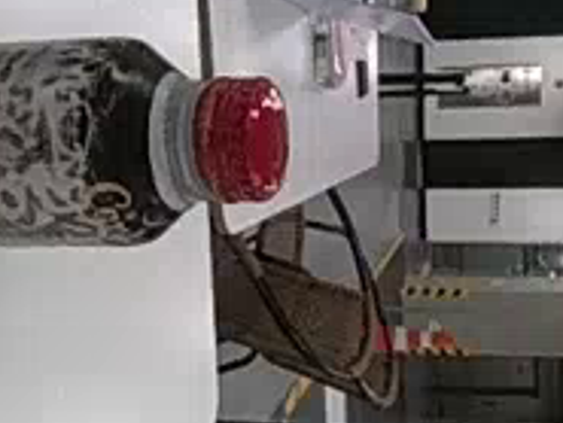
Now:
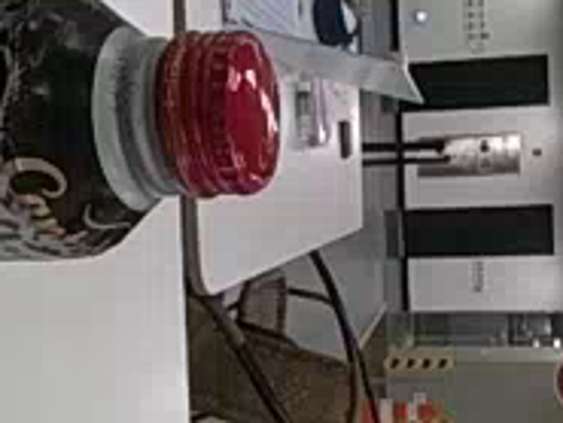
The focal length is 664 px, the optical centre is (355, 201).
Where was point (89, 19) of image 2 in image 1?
[146, 65]
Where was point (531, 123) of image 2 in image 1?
[553, 54]
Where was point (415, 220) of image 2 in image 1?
[434, 151]
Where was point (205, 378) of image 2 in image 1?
[226, 306]
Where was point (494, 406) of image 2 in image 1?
[506, 334]
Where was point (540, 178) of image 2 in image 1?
[561, 110]
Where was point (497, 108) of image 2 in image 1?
[520, 37]
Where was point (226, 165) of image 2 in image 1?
[246, 183]
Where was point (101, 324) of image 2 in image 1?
[142, 273]
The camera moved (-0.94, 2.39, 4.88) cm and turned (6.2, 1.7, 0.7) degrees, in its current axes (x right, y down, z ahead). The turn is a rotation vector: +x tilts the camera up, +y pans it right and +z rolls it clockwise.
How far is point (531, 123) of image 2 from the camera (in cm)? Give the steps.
Same point in image 1: (553, 54)
Lens distortion: small
Without the rotation = (553, 54) rotated by (-6.2, -1.7, -0.7) degrees = (527, 127)
Shift in x = 527 - 531 = -4 px, too small to triangulate
Estimated depth: about 783.1 cm
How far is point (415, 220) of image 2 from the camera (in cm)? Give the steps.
Same point in image 1: (434, 151)
Lens distortion: small
Without the rotation = (434, 151) rotated by (-6.2, -1.7, -0.7) degrees = (414, 222)
Shift in y = 222 - 220 = 2 px, too small to triangulate
Estimated depth: about 815.9 cm
